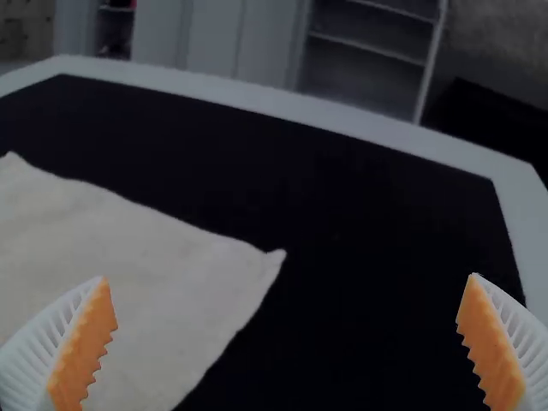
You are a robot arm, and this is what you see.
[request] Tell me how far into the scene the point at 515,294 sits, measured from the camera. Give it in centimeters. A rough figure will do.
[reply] 50
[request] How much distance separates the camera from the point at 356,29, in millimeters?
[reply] 3516
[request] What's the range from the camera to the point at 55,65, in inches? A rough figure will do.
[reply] 43
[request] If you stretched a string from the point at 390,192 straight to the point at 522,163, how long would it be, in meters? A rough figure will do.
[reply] 0.57
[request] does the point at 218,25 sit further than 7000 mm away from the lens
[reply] no
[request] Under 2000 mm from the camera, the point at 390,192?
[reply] yes
